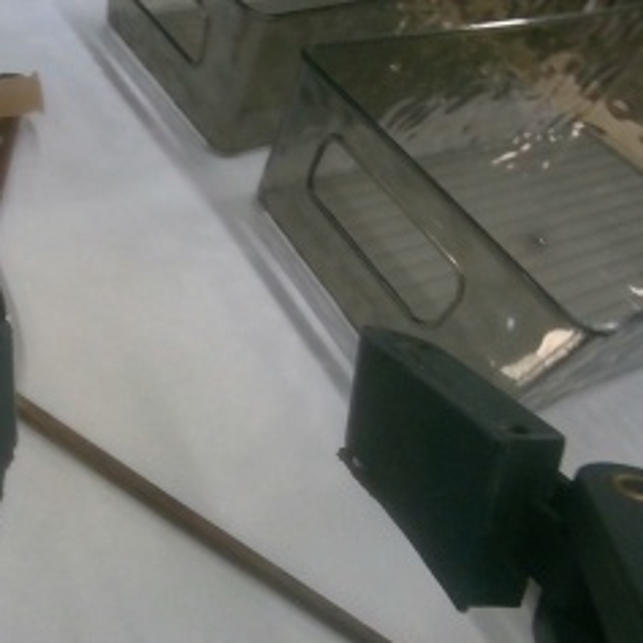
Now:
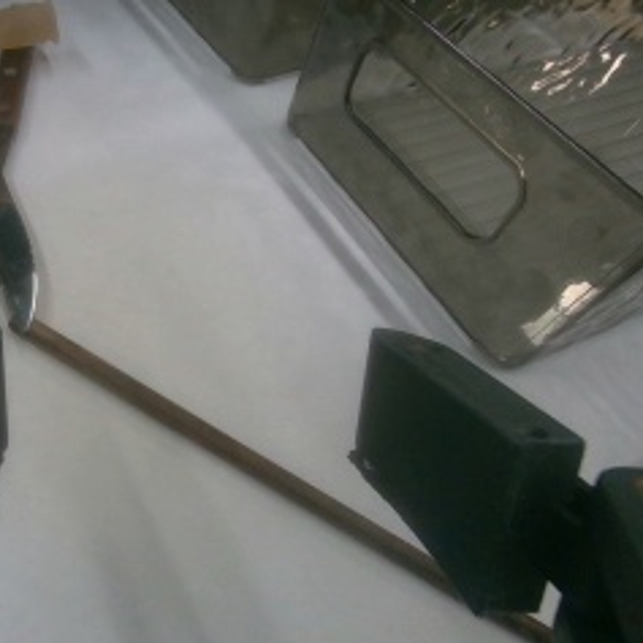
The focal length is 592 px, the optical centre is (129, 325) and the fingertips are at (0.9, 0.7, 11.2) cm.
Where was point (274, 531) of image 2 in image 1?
[224, 599]
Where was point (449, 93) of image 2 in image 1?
[394, 189]
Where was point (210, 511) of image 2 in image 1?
[164, 578]
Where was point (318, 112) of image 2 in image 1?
[285, 188]
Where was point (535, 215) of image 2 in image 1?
[473, 307]
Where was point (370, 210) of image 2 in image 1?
[329, 284]
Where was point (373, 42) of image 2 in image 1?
[331, 132]
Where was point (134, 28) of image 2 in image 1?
[116, 98]
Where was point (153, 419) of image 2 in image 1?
[115, 486]
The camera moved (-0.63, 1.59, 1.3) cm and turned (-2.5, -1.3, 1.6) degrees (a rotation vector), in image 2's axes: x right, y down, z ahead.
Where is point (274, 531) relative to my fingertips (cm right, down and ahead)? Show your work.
Match in image 1: (224, 599)
Lens distortion: small
With the camera's turn undone = (224, 599) rotated by (2.5, 1.3, -1.6) degrees = (243, 566)
Shift in y = 566 - 531 = 35 px
Pixels from centre = 566 - 325 = 241 px
Depth = (focal length · move down - pixels from centre · move ahead) / shift = (592 · 1.59 - 241 · 1.3) / 35 = (941.28 - 313.3) / 35 = 627.98 / 35 = 17.9 cm
Right of the camera = (x - centre x) · depth / focal length = (274 - 129) · 17.9 / 592 = 4.4 cm
Down from the camera = (y - centre y) · depth / focal length = (531 - 325) · 17.9 / 592 = 6.2 cm
From the fingertips = (right, down, depth) - fingertips = (4.4, 6.2, 17.9) - (0.9, 0.7, 11.2) = (3.5, 5.5, 6.7) cm
Would closing now pinch that exact spot? no
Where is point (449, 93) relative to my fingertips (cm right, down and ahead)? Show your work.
Match in image 1: (394, 189)
Lens distortion: small
With the camera's turn undone = (394, 189) rotated by (2.5, 1.3, -1.6) degrees = (409, 152)
Shift in y = 152 - 93 = 59 px
Pixels from centre = 152 - 325 = -173 px
Depth = (focal length · move down - pixels from centre · move ahead) / shift = (592 · 1.59 - (-173) · 1.3) / 59 = (941.28 - (-224.9)) / 59 = 1166.18 / 59 = 19.8 cm
Right of the camera ≈ 10.8 cm
Down from the camera ≈ -7.9 cm
From the fingertips = (right, down, depth) - fingertips = (10.8, -7.9, 19.8) - (0.9, 0.7, 11.2) = (9.9, -8.6, 8.6) cm
Would closing now pinch that exact spot? no
